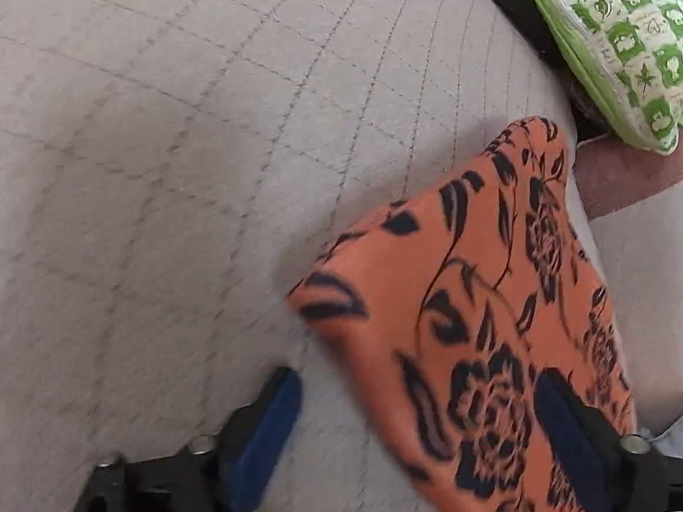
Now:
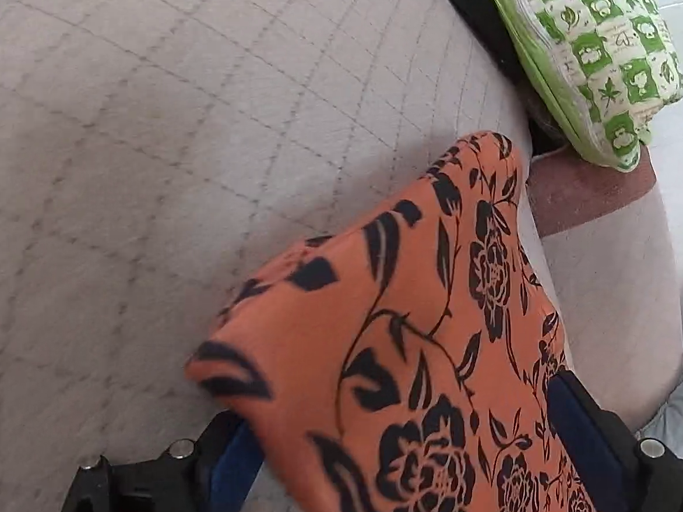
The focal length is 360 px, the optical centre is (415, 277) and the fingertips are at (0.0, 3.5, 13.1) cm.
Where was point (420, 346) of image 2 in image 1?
[486, 295]
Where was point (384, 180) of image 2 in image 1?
[447, 159]
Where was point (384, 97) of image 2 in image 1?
[442, 86]
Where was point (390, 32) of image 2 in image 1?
[439, 28]
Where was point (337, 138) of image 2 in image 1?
[405, 122]
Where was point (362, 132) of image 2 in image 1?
[425, 117]
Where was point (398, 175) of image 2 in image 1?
[458, 155]
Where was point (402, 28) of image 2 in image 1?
[449, 23]
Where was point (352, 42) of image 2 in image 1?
[408, 38]
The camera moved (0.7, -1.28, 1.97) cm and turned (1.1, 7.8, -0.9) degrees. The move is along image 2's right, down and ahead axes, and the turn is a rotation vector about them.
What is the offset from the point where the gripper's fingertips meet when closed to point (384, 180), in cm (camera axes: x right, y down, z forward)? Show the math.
Same point in image 1: (447, 159)
Lens distortion: too large to triangulate
Estimated depth ≈ 16.1 cm
Right of the camera = (x − centre x) × depth ÷ focal length = (384 − 415) × 16.1 ÷ 360 = -1.4 cm
Down from the camera = (y − centre y) × depth ÷ focal length = (180 − 277) × 16.1 ÷ 360 = -4.3 cm
From the fingertips = (right, down, depth) − fingertips = (-1.4, -4.3, 16.1) − (0.0, 3.5, 13.1) = (-1.4, -7.8, 3.0) cm
If I closed now, would that point be between the fingertips? no
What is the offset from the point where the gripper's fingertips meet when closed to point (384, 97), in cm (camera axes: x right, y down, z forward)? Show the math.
Same point in image 1: (442, 86)
Lens distortion: too large to triangulate
Estimated depth ≈ 17.2 cm
Right of the camera ≈ -1.6 cm
Down from the camera ≈ -9.5 cm
From the fingertips = (right, down, depth) − fingertips = (-1.6, -9.5, 17.2) − (0.0, 3.5, 13.1) = (-1.6, -13.0, 4.1) cm
If I closed now, would that point be between the fingertips? no
